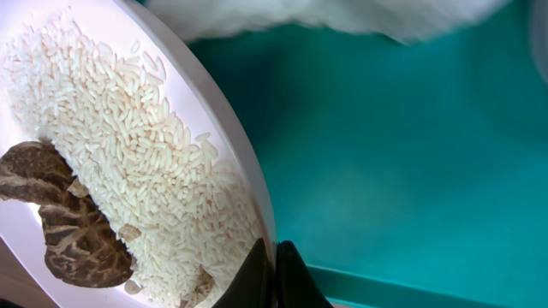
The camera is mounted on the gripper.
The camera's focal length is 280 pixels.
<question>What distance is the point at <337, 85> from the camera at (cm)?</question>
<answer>approximately 15.1 cm</answer>
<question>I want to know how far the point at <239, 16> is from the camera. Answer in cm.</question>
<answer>approximately 14.3 cm</answer>
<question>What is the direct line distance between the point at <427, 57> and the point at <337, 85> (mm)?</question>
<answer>approximately 44 mm</answer>
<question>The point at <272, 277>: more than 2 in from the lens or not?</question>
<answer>yes</answer>
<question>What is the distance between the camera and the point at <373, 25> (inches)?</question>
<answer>approximately 5.1 in</answer>
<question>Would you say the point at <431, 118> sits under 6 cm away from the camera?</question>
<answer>no</answer>
